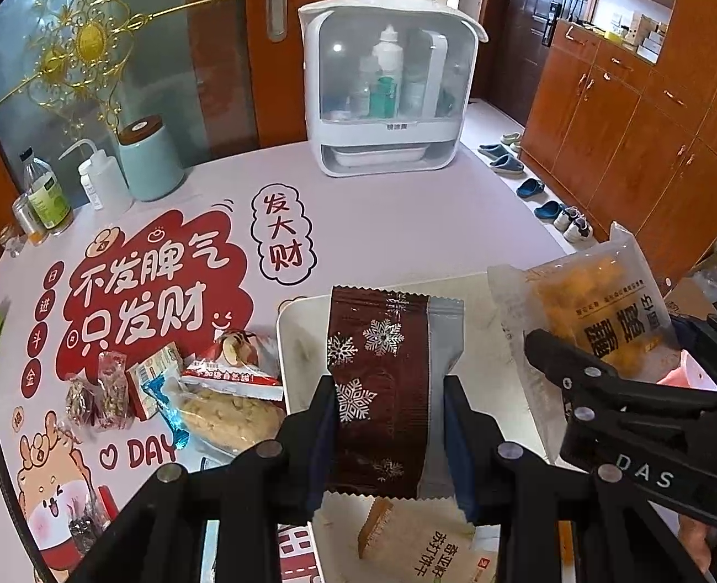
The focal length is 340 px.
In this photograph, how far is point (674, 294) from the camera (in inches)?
36.65

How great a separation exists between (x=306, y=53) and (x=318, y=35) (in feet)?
0.152

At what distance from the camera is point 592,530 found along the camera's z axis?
0.147 ft

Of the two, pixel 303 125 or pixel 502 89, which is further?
pixel 502 89

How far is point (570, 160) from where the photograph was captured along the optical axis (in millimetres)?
1558

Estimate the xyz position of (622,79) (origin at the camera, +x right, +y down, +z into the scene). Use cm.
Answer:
(124.1, -104.9, 101.1)

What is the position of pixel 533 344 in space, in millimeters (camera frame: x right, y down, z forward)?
(78, 24, 137)

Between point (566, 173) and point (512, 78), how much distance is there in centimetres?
131.1

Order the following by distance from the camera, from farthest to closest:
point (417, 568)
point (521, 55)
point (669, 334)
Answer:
point (521, 55) > point (417, 568) > point (669, 334)

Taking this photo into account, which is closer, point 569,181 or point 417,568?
point 417,568

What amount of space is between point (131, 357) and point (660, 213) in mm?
1888

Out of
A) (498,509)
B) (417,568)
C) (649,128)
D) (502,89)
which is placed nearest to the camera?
(498,509)

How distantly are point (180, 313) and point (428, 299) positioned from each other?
0.354 m

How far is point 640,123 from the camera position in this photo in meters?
1.030

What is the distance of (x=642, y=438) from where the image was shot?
0.225ft

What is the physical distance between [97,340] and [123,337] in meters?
0.048

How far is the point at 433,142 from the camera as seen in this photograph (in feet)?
1.703

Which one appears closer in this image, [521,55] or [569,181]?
[569,181]

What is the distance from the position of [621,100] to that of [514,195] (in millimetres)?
1368

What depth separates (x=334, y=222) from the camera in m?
0.477

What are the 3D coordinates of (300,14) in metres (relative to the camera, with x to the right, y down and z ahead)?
(-0.092, -0.397, 0.363)

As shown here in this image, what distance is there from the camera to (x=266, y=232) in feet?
1.526

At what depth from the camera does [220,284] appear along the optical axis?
40.8 cm
